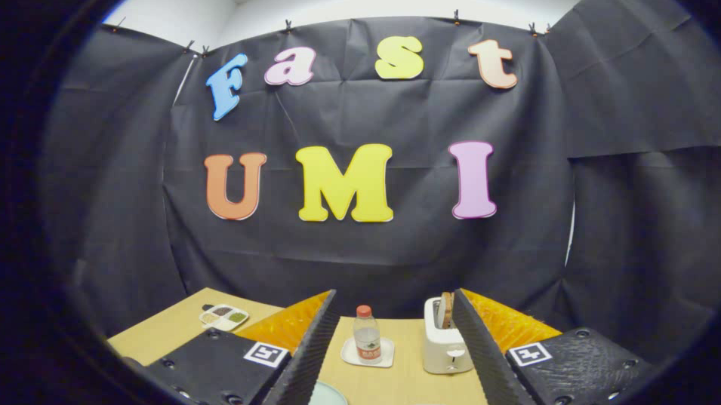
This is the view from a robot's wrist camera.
Operator: How far is it from the toaster at pixel <444, 346> over to the bottle at pixel <365, 333> (centimetres)?
Robot: 17
Operator: How far is the toaster at pixel <444, 346> from me, looking through this camera (centimetres)?
Robot: 38
Operator: I want the depth gap: how far behind the bottle at pixel <365, 333> is the spot at pixel <375, 184> (centimetres)?
Robot: 37
Operator: Please estimate how far the spot at pixel <300, 210> lies from the spot at pixel <340, 89>. Give it in centimetres.
Robot: 54
Operator: What is the distance between the camera and the spot at pixel <275, 33> (centimetres)?
Robot: 88
Operator: What's the range from the camera to the spot at pixel <226, 306> (centimetres)?
Robot: 73
Operator: Let me check the distance from the spot at pixel <393, 234> to the spot at pixel <226, 306>. Give it in centimetres.
Robot: 72
Operator: Please determine how far apart the spot at pixel <275, 33> and the spot at pixel <375, 184> are. Give it in centimetres.
Robot: 104
